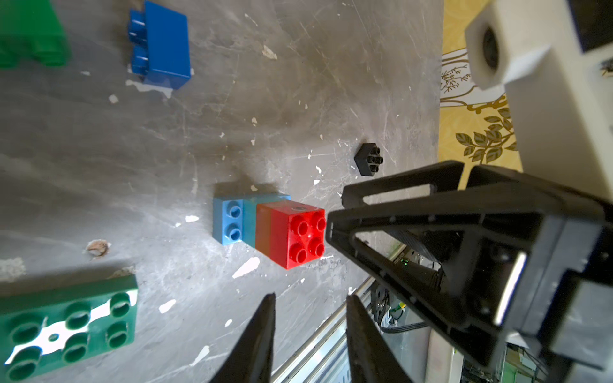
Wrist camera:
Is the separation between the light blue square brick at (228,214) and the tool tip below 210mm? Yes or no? Yes
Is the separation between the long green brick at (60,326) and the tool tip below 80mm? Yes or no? No
